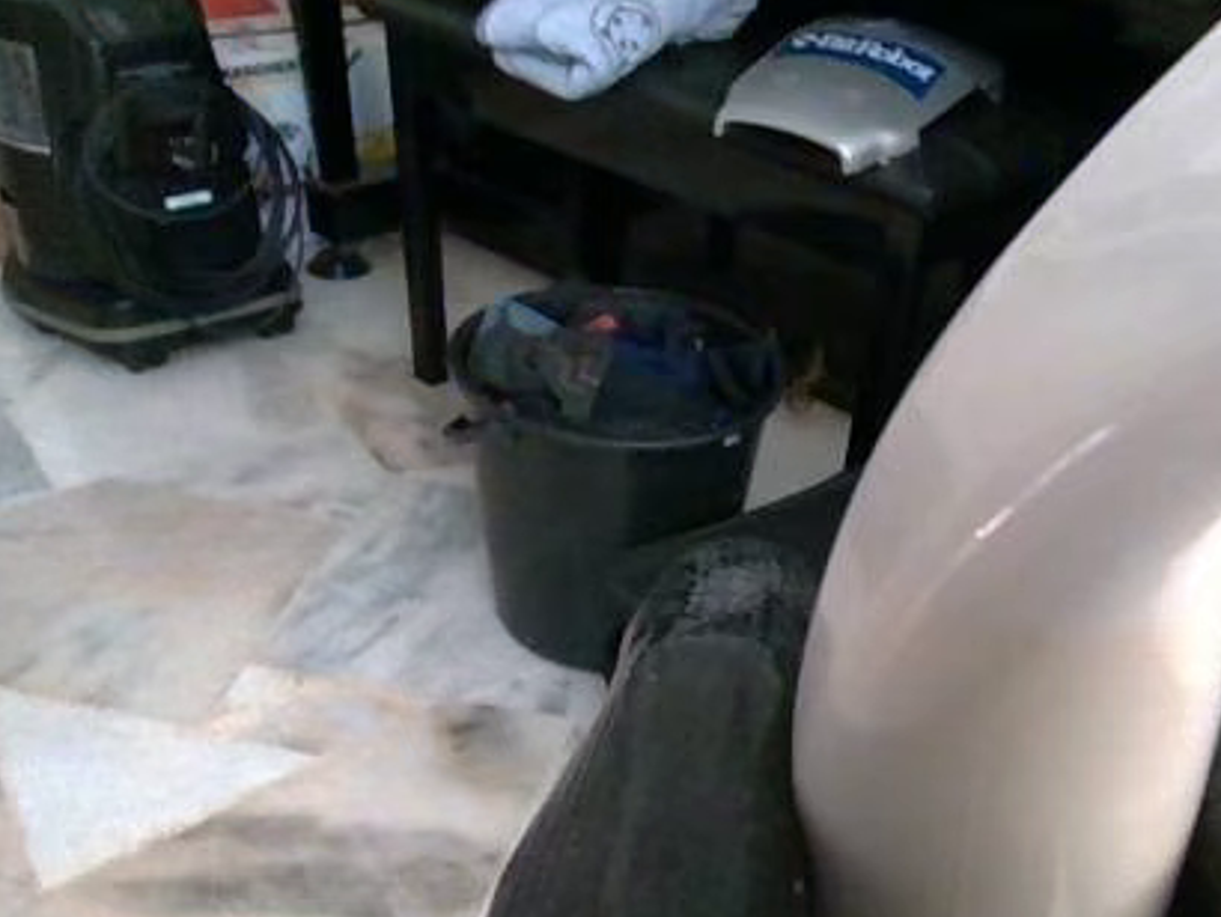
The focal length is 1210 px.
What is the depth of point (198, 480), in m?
1.23
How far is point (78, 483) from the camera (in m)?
1.20
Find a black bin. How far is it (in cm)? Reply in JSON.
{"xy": [597, 465], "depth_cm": 91.7}
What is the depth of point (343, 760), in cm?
96.7
